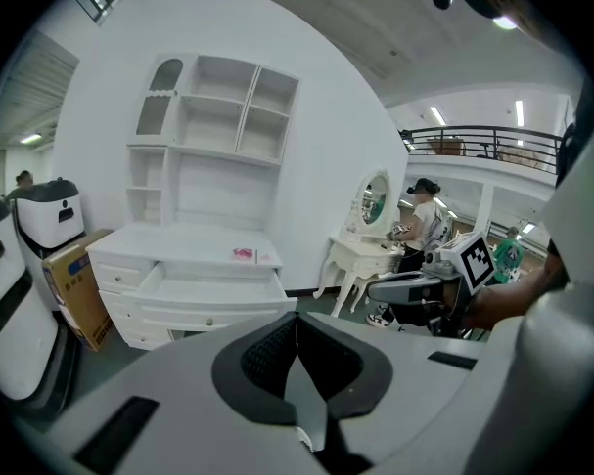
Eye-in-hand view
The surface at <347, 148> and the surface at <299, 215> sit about 82.5 centimeters from each other.
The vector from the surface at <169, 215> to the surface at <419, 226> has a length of 188.4 centimeters.
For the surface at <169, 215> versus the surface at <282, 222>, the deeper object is the surface at <282, 222>.
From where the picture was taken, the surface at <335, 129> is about 116.9 centimeters away.
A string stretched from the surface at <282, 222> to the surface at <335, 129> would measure 99.7 centimeters.
